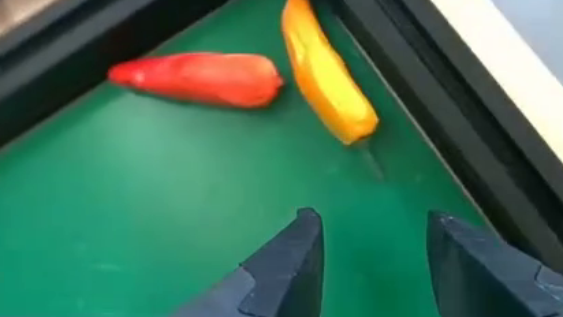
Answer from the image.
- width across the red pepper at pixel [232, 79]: 15 mm.
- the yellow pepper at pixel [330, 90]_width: 14 mm.
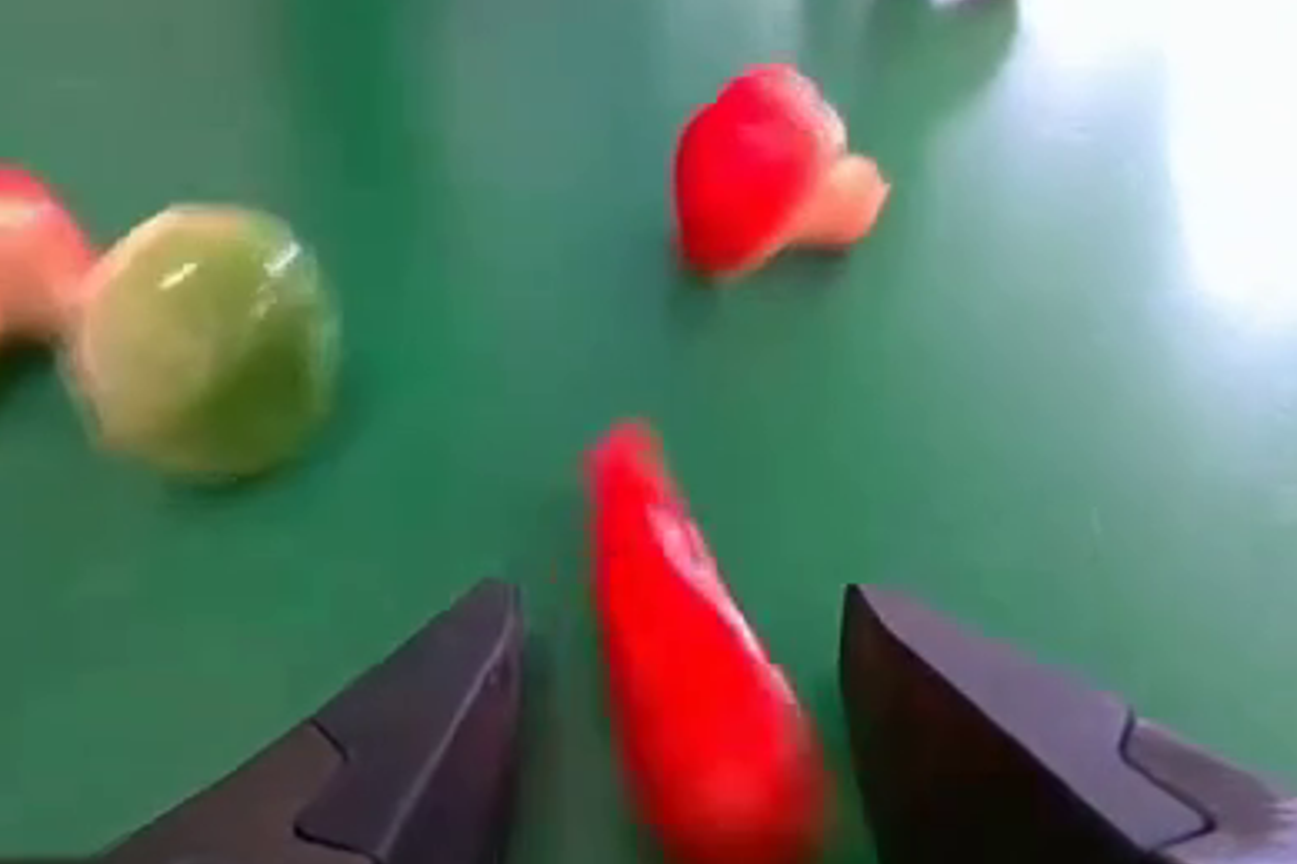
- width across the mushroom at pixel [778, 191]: 29 mm.
